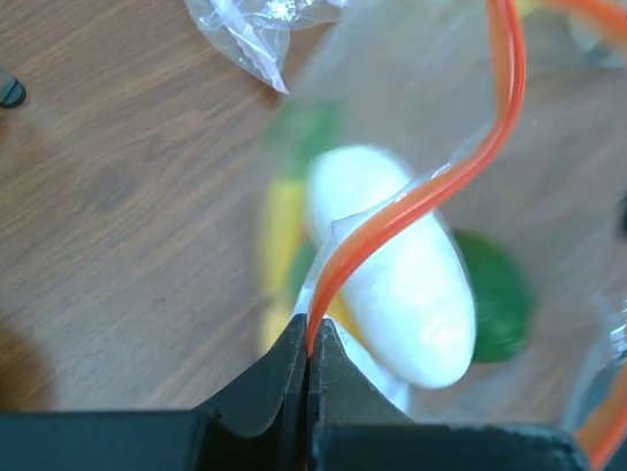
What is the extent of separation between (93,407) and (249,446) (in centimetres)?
32.3

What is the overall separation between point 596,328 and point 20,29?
523 mm

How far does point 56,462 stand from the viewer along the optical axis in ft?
0.10

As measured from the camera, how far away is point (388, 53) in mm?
394

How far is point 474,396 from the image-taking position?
352 millimetres

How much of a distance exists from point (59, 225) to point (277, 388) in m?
0.30

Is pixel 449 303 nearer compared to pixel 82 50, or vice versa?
pixel 449 303

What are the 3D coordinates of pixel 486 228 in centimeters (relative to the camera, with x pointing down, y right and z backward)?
(-0.6, 15.1, -38.5)

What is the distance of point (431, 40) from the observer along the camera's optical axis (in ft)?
1.31

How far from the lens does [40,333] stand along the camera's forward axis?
1.035 feet

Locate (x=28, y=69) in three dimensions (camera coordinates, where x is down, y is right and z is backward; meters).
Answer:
(-0.123, -0.211, -0.346)

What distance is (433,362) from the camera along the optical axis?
173 mm

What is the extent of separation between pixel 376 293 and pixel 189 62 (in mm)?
275

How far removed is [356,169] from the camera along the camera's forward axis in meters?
0.21

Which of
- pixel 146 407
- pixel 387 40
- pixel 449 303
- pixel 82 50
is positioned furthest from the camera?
pixel 387 40

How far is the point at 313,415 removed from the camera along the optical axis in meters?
0.07

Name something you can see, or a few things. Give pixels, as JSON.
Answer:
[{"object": "red-orange zipper strip", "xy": [514, 65]}]

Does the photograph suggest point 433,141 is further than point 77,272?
Yes
